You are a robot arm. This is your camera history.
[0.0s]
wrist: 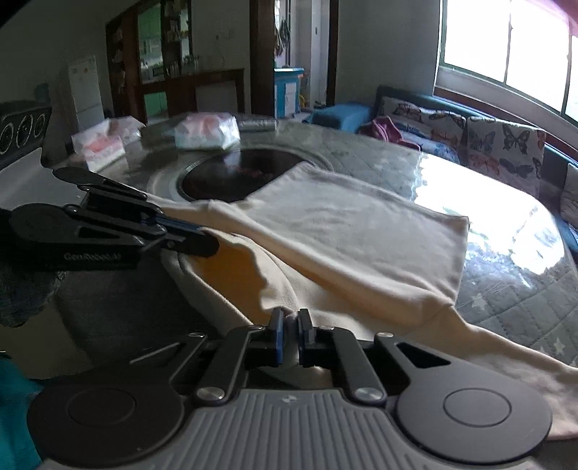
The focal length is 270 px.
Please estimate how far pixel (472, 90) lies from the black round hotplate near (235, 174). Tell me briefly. ~253 centimetres
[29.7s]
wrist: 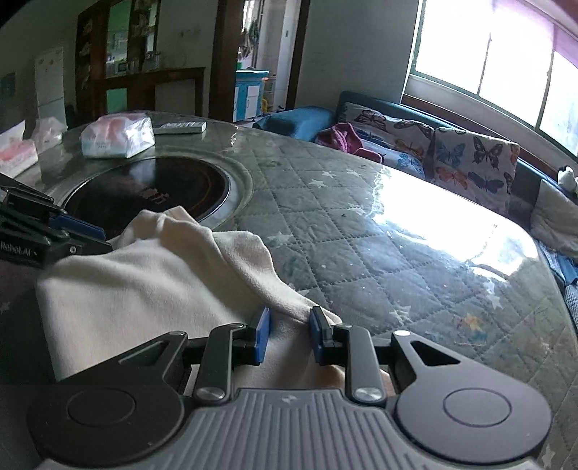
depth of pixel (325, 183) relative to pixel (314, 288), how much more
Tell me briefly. By about 16 centimetres.
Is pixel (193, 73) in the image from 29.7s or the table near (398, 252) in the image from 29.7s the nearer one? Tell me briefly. the table near (398, 252) in the image from 29.7s
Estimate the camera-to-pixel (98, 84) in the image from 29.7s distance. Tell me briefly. 168 centimetres.
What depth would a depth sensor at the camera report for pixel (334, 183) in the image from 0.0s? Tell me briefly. Somewhere near 40 centimetres.
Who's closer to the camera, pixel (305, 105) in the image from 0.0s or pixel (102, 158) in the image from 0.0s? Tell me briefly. Pixel (102, 158) in the image from 0.0s is nearer the lens.
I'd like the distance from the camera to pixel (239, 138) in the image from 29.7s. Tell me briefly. Depth: 50 centimetres.
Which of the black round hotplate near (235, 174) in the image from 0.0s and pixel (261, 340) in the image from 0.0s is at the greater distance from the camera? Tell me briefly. I'd go with the black round hotplate near (235, 174) in the image from 0.0s.
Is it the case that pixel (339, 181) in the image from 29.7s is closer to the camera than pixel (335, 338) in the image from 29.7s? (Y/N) N
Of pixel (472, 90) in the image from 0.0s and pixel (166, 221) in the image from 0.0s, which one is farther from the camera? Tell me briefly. Pixel (472, 90) in the image from 0.0s lies farther out.
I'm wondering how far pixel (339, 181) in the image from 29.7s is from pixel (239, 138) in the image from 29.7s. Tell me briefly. 24 centimetres
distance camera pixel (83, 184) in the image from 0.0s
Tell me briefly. Estimated at 16 centimetres.
